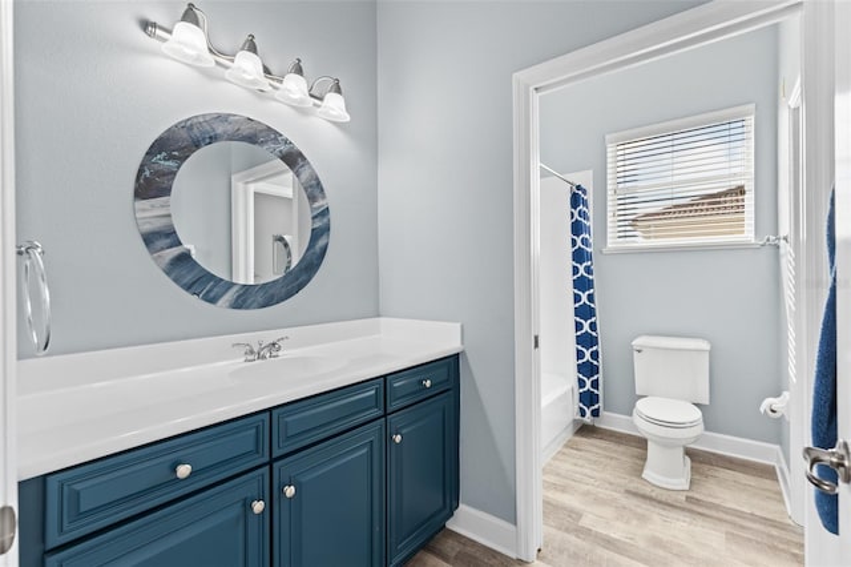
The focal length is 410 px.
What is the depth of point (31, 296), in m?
1.005
